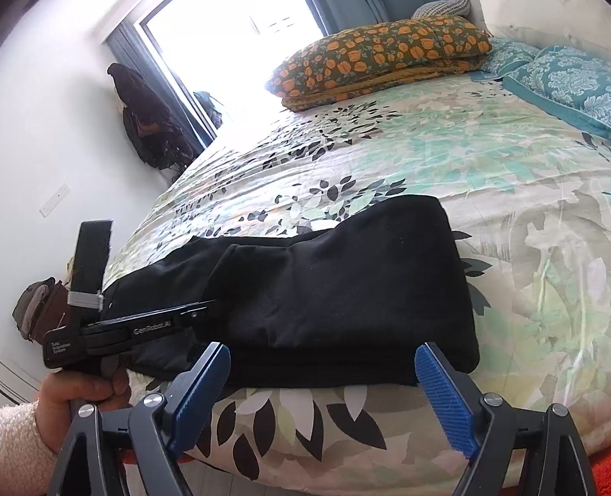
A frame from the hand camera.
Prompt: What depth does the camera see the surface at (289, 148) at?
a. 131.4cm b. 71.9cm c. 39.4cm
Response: b.

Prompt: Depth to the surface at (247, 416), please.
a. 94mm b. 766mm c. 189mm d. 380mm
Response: c.

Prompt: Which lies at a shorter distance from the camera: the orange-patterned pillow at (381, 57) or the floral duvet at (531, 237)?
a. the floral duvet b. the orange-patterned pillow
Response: a.

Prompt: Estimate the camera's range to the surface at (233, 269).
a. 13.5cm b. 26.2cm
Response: b.

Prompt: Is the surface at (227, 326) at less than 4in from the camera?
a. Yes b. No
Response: b.

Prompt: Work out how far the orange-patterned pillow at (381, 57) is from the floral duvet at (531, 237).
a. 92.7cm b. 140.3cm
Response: a.

